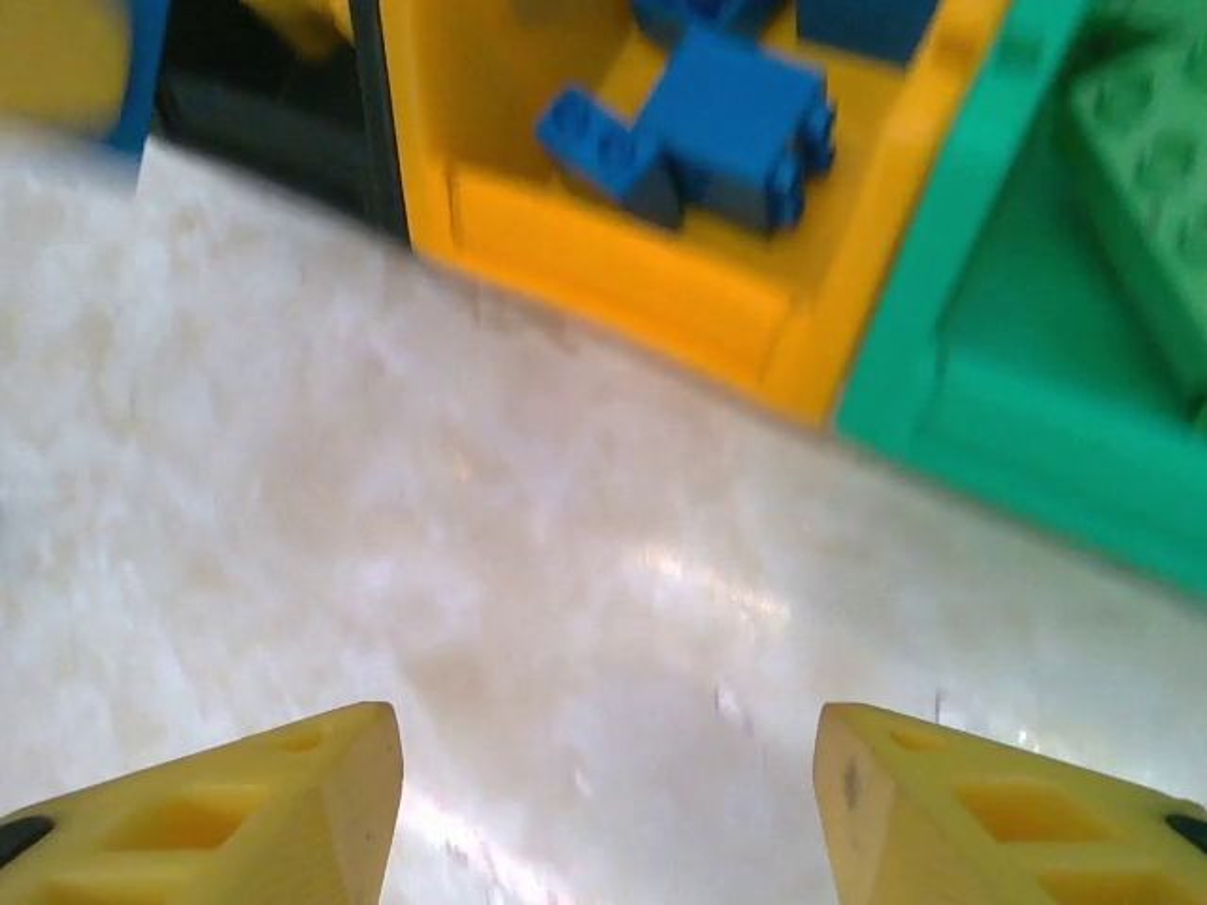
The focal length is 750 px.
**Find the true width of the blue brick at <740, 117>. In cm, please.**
5.0 cm

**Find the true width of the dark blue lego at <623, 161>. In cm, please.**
1.6 cm

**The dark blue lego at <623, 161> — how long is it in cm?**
4.1 cm

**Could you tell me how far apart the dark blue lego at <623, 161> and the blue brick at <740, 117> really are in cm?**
3.0 cm

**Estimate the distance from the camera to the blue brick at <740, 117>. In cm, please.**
17.8 cm

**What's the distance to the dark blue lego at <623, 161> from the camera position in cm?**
17.7 cm

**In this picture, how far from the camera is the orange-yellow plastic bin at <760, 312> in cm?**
15.8 cm

